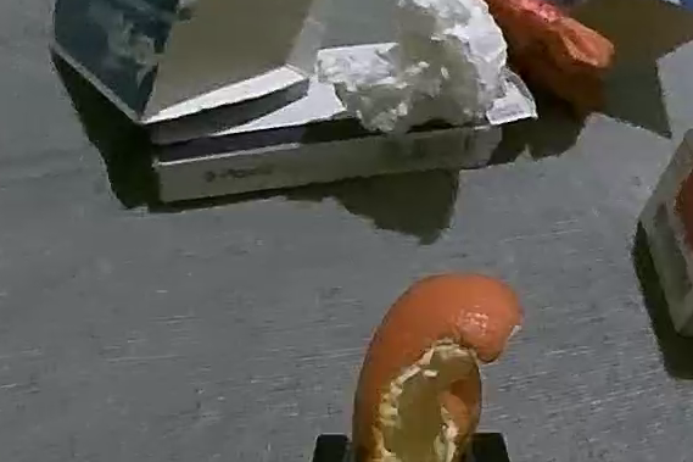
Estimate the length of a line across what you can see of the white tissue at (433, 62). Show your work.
Actual size: about 4.6 cm
Opposite edges: (362, 123), (490, 14)
Apparent size = sqrt((490 - 362)^2 + (123 - 14)^2) = 168 px
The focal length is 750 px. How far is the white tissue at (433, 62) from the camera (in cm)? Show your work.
Distance from the camera = focal length * actual size / apparent size = 750 * 4.6 / 168 = 20.5 cm
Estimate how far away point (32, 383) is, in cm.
17.0
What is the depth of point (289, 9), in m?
0.21
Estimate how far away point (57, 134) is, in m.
0.22
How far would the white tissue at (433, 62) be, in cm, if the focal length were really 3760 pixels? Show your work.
Distance from the camera = focal length * actual size / apparent size = 3760 * 4.6 / 168 = 103.0 cm
